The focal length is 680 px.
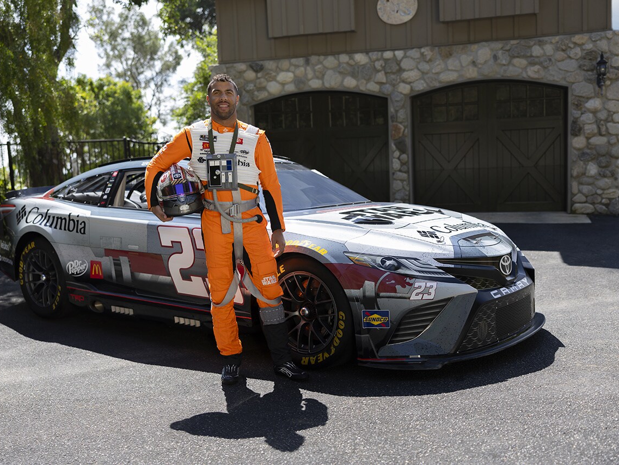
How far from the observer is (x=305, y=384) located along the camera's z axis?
169 inches

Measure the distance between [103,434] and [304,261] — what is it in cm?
162

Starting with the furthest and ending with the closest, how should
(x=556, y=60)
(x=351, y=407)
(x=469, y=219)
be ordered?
(x=556, y=60) > (x=469, y=219) > (x=351, y=407)

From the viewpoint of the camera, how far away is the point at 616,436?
3.24m

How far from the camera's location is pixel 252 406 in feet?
12.9

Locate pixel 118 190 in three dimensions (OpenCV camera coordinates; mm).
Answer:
(-1626, -357, 5762)

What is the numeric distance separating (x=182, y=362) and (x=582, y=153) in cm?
961

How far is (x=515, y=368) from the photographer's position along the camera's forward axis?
4321 mm

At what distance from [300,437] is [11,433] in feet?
5.22

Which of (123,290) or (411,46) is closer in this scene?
(123,290)

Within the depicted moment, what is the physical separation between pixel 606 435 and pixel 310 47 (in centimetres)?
1117

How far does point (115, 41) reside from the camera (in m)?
45.4

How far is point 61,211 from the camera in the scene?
6.01m

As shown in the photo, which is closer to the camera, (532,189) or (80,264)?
(80,264)

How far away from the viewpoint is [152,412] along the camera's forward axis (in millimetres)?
3903

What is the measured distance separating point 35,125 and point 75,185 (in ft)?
21.1

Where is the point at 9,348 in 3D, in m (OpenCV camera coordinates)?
(-2.40, 0.93, 5.41)

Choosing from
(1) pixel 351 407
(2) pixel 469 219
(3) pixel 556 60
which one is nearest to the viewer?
(1) pixel 351 407

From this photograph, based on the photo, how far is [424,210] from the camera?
524cm

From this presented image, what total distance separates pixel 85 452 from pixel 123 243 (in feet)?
7.45

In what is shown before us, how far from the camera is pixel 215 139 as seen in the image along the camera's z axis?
14.1 feet

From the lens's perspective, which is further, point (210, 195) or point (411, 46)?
point (411, 46)

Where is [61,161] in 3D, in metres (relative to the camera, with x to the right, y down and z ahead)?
(-4.88, -1.40, 13.29)
